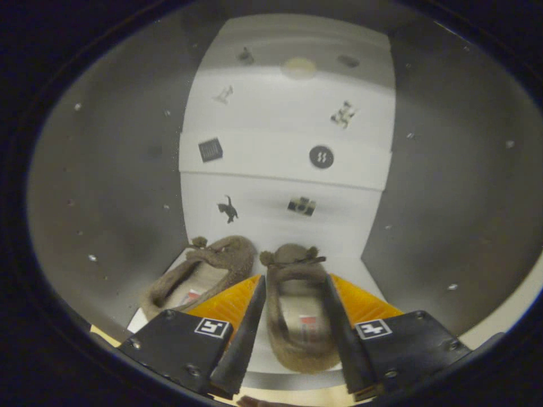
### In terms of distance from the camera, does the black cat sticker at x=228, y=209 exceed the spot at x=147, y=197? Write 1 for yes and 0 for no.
1

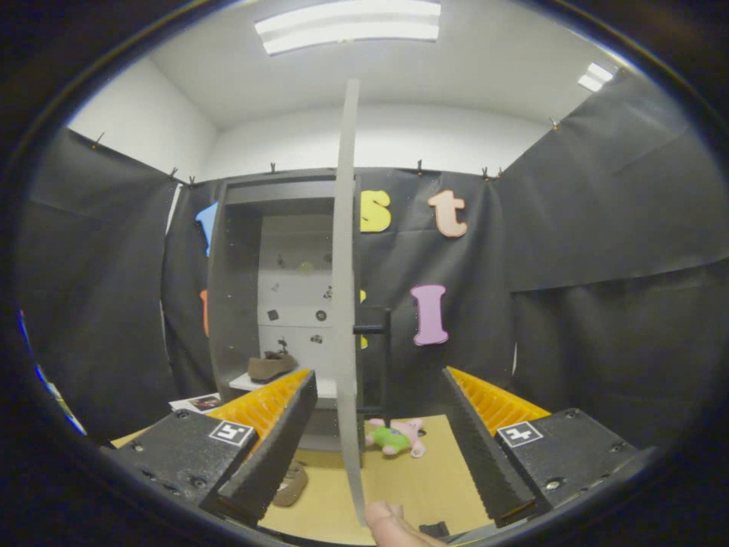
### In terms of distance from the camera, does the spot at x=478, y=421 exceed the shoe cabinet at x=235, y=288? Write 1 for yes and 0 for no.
0

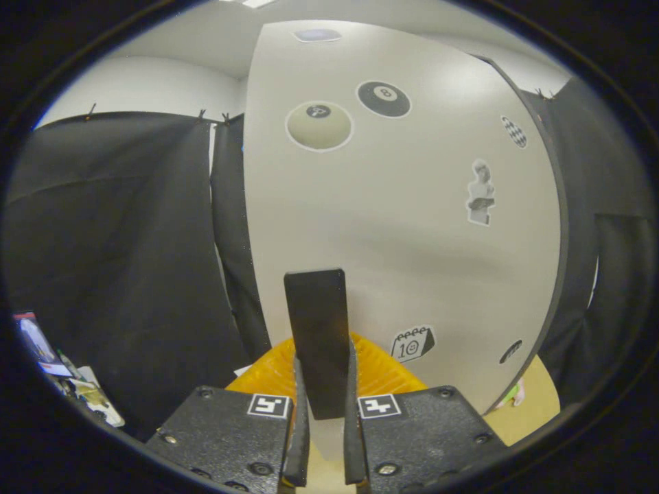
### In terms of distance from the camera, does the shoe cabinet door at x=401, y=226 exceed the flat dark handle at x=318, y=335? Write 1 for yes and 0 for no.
1

